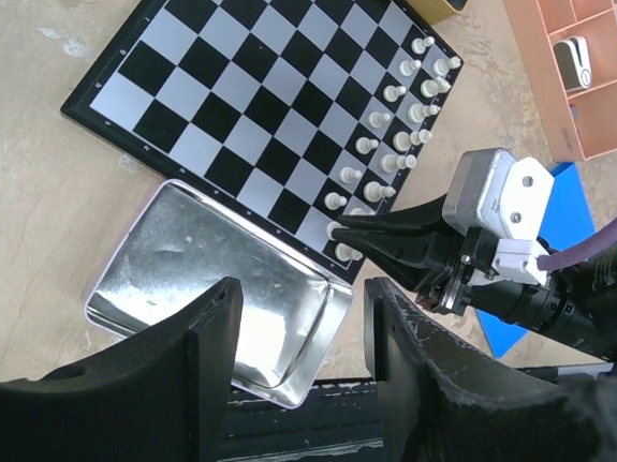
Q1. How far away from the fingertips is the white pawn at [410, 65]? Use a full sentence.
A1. The straight-line distance between the gripper tips and the white pawn at [410, 65] is 14.4 inches.

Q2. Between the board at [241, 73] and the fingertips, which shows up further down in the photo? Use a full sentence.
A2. In the photo, the fingertips appear further down.

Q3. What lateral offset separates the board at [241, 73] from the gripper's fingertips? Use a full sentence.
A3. The TCP must translate sideways to align with the board at [241, 73], by 2.7 inches left.

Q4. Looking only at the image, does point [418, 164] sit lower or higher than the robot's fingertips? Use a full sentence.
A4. Point [418, 164] is higher in the image.

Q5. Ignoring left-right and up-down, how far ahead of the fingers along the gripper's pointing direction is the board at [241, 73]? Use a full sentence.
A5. For the fingertips to be even with the board at [241, 73], the arm must advance 10.3 inches.

